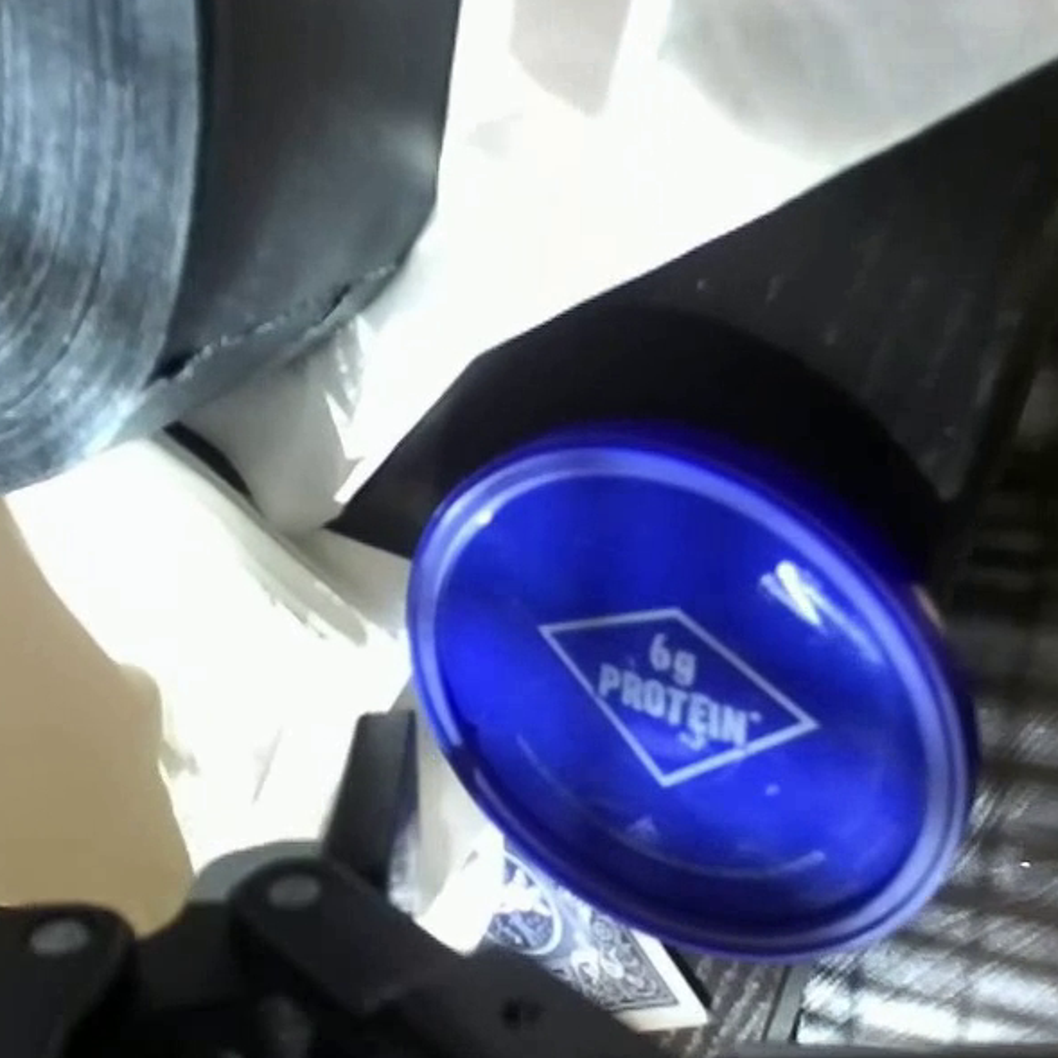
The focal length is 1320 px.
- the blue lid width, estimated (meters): 0.090
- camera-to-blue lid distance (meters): 0.195
